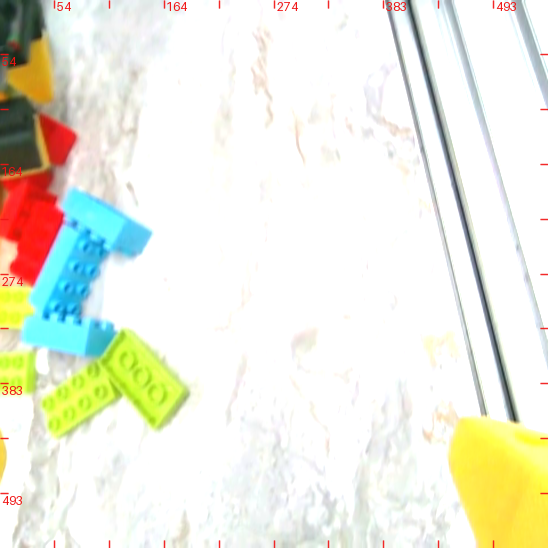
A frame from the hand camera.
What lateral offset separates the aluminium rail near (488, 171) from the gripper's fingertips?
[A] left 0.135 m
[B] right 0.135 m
B
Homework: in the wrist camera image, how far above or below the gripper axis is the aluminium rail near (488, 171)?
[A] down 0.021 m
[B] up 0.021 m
B
